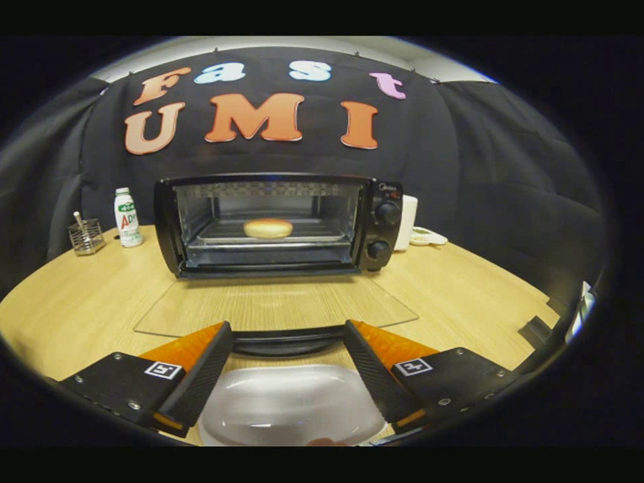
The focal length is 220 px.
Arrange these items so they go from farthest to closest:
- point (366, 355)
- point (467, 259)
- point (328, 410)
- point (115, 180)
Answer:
point (115, 180), point (467, 259), point (328, 410), point (366, 355)

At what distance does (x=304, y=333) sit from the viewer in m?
0.18

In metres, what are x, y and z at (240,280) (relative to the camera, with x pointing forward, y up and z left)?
(0.328, -0.071, 0.129)

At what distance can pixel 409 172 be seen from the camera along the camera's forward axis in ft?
3.10

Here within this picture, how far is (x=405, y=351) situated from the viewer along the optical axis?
98 mm

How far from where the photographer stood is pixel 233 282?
32.0 centimetres

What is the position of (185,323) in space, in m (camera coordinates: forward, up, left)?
(0.206, -0.113, 0.159)

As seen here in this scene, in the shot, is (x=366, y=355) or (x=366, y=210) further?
(x=366, y=210)

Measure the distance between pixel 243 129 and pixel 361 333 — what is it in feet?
3.03

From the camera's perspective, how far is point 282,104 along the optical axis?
0.74 metres

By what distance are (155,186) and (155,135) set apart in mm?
795

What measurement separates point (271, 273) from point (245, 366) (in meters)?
0.18

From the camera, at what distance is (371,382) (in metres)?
0.09

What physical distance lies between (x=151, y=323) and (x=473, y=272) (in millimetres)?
641

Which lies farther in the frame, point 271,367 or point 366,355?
point 271,367

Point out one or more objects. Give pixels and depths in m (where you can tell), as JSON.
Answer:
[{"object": "light wooden table", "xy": [74, 308]}, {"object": "white bottle", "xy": [127, 219], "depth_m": 0.406}, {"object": "small wire holder", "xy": [86, 238]}, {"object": "white container", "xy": [407, 221], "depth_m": 0.473}, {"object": "white plate", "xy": [288, 406], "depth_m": 0.128}, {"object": "toaster oven", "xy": [380, 232], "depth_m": 0.334}]

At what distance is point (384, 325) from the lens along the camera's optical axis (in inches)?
9.92

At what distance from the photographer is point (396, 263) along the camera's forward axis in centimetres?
45.4
